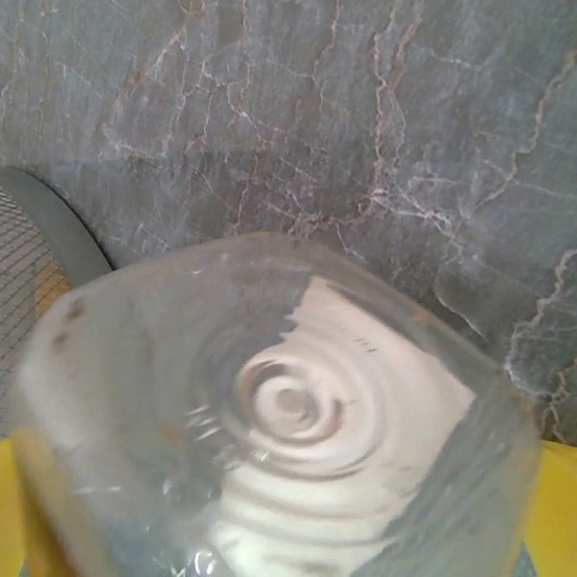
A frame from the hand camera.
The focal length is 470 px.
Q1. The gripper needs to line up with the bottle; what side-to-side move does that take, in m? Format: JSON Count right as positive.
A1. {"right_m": -0.008}

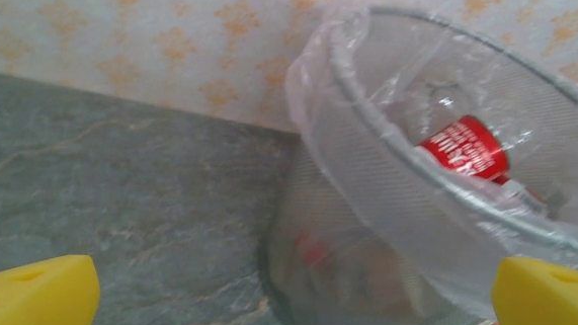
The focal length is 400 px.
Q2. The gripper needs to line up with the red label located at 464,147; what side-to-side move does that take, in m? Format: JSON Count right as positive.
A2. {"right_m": 0.137}

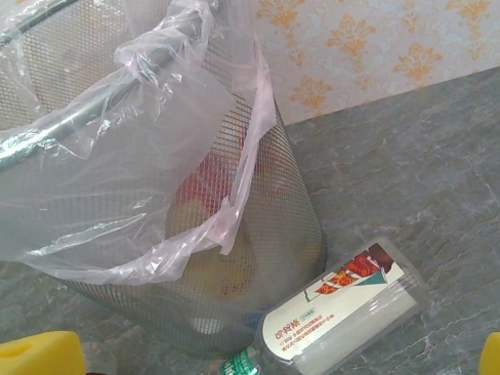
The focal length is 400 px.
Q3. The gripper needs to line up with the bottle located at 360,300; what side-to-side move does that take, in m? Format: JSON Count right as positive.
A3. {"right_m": 0.059}

